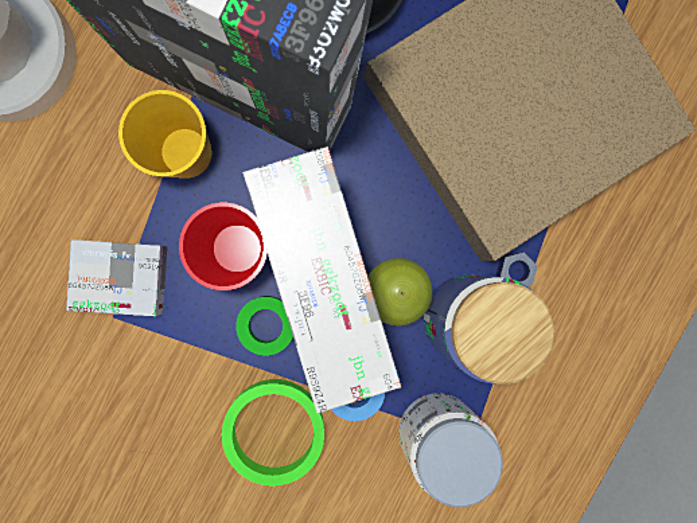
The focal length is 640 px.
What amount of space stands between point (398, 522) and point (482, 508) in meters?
0.08

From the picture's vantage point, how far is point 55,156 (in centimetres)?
60.4

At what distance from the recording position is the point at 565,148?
1.882 feet

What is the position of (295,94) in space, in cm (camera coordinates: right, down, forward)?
(-3.4, -10.8, 41.1)

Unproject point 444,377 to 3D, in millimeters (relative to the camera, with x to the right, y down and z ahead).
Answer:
(94, 113, 621)

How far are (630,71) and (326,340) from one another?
0.38 meters

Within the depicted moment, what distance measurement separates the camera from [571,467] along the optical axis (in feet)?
2.06

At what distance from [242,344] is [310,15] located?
34.3 cm

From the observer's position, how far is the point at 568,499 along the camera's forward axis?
2.058ft

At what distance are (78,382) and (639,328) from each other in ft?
1.80

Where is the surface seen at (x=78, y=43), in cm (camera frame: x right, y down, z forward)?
(-25.8, -20.8, 60.5)

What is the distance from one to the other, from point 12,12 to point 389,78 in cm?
32.7

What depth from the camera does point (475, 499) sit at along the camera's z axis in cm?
51.6

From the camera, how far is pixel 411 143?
0.60 metres

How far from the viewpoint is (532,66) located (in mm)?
572

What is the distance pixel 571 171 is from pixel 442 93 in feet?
0.44

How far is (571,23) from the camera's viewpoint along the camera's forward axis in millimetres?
574

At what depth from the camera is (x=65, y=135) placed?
0.60 metres
